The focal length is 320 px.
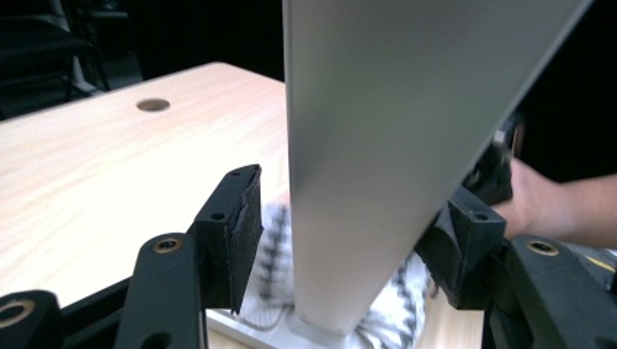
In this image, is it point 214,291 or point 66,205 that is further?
point 66,205

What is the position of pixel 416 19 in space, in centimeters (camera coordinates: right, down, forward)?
(1.6, -2.3, 4.7)

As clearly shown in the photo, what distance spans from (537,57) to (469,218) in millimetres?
39

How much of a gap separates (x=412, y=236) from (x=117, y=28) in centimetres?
233.5

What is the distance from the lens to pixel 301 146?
2.99 inches

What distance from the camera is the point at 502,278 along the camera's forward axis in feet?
0.223

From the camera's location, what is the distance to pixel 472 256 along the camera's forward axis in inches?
2.92

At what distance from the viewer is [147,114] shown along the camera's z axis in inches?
18.73

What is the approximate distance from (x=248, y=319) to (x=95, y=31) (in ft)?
7.270

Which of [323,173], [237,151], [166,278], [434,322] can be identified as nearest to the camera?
[166,278]

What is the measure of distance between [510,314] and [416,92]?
0.050 m

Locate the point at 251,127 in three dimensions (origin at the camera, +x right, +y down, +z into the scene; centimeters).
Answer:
(-8.6, -7.2, 48.8)

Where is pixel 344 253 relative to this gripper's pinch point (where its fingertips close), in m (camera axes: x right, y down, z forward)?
(0.003, 0.022, 0.001)

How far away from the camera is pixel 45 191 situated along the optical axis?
321 millimetres

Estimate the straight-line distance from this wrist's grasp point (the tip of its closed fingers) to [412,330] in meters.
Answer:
0.171

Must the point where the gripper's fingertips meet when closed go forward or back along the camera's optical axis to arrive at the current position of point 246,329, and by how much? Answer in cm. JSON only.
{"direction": "forward", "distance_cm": 10.8}

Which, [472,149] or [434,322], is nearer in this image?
[472,149]

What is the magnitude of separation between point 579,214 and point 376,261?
10.00 inches

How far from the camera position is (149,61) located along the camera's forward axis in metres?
1.308

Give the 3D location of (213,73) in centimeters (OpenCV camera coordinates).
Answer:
(-19.3, -20.7, 65.0)

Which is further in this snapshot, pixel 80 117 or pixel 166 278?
pixel 80 117

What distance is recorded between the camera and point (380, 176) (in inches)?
2.96

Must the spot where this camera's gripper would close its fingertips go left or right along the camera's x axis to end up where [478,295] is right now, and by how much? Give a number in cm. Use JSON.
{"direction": "right", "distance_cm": 3.1}

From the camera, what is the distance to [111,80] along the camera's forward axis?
5.945 ft

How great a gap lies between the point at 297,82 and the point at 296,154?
21 mm

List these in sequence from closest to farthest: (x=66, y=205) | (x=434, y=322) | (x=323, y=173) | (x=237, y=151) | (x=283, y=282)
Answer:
1. (x=323, y=173)
2. (x=283, y=282)
3. (x=434, y=322)
4. (x=66, y=205)
5. (x=237, y=151)

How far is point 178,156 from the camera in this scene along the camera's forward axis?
0.401m
